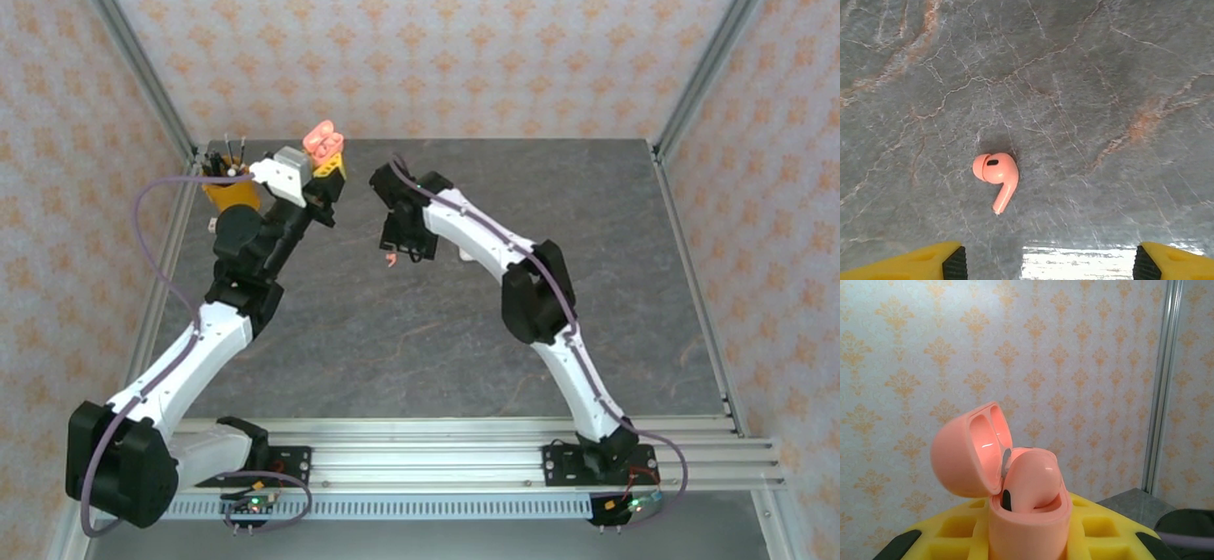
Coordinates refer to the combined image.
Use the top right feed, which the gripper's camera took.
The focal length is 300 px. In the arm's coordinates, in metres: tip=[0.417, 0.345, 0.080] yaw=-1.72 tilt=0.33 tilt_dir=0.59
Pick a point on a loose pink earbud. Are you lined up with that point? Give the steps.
Loose pink earbud: pixel (997, 177)
Spot straight below the gripper: (1075, 190)
Offset right in the image ≈ -0.035 m
Offset up in the image ≈ 0.009 m
Image right, in the arm's axes = (cos(yaw), sin(yaw)) = (cos(-1.72), sin(-1.72)) = (-0.149, -0.989)
Image up, in the arm's axes = (-sin(yaw), cos(yaw)) = (0.989, -0.149)
Move = offset right * image right + offset up * image up = -0.035 * (-0.149, -0.989) + 0.009 * (0.989, -0.149) = (0.014, 0.033) m
Target = tip + move = (0.417, 0.345) + (0.014, 0.033) = (0.431, 0.378) m
Length of the move = sqrt(0.014^2 + 0.033^2) = 0.036 m
Lined up (within 0.02 m)? 0.036 >= 0.02, so no
